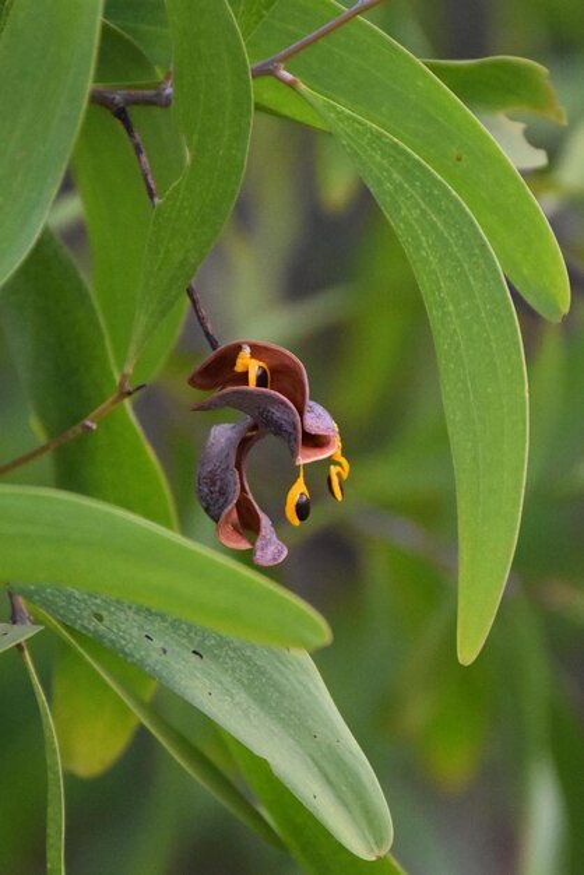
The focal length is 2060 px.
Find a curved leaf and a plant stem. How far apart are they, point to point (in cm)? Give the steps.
Curved leaf: at (458, 357), depth ~ 32.1 cm
Plant stem: at (155, 200), depth ~ 32.7 cm
Difference across the image ~ 5.4 cm
Depth difference = 32.7 - 32.1 = 0.6 cm
Total distance = sqrt(difference across the image**2 + depth difference**2) = sqrt(5.4**2 + 0.6**2) = 5.4 cm
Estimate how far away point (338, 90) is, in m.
0.350
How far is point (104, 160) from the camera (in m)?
0.396
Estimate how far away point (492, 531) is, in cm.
32.0
